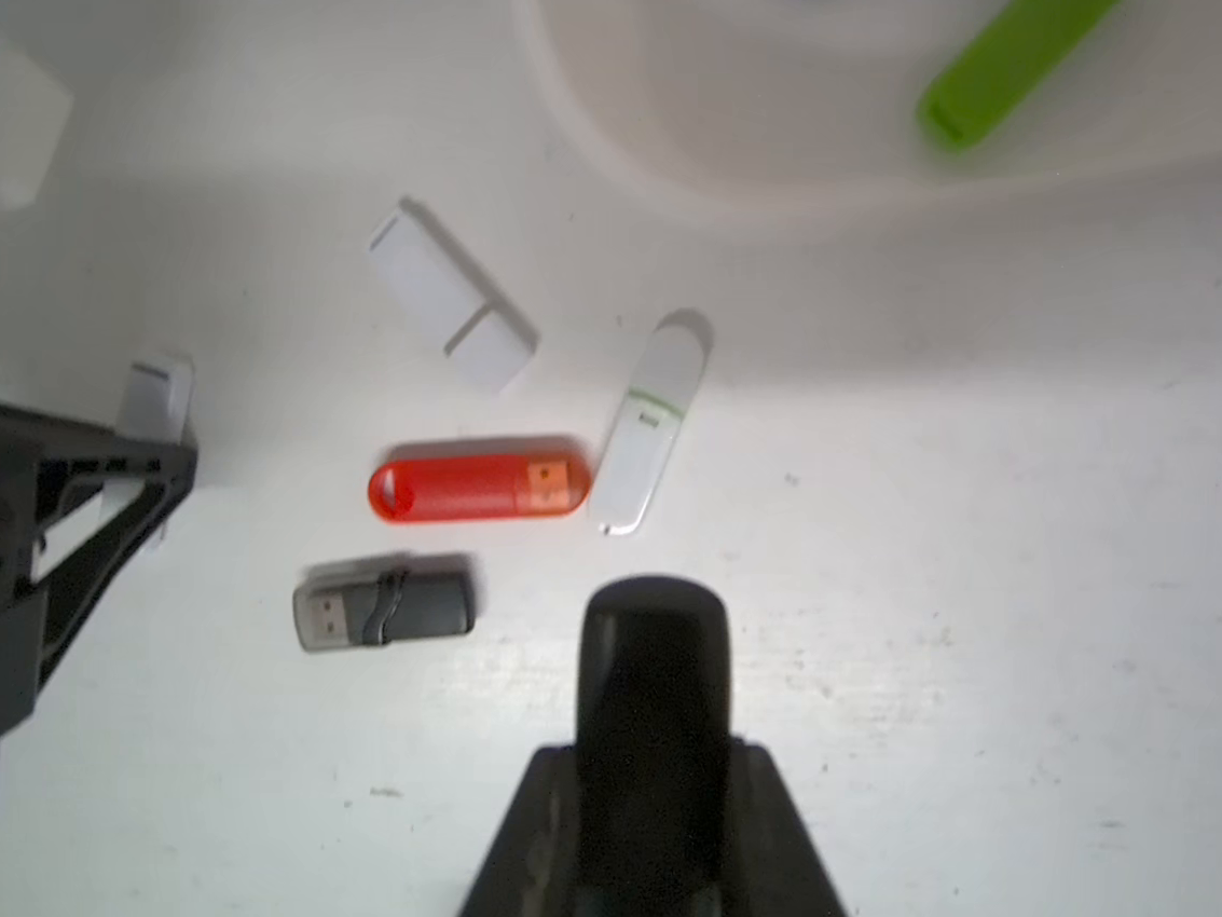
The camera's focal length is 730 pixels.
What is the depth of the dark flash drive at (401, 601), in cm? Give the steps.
Real size ≈ 5.5 cm
Edge pixels: (294, 613), (473, 594)
Size in pixels = √((473 - 294)² + (613 - 594)²) = 180 px
Distance = focal length × real size / size in pixels = 730 × 5.5 / 180 = 22.3 cm
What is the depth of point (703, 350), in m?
0.199
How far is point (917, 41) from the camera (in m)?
0.187
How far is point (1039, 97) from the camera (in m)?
0.184
